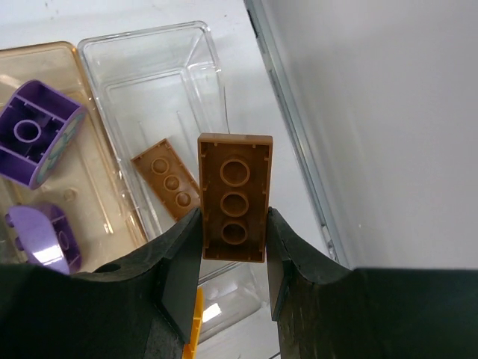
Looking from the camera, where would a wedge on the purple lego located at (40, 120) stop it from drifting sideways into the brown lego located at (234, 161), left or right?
right
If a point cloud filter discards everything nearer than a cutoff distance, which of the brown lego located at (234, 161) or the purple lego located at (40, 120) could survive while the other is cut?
the purple lego
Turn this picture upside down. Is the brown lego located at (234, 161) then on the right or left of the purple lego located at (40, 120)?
left
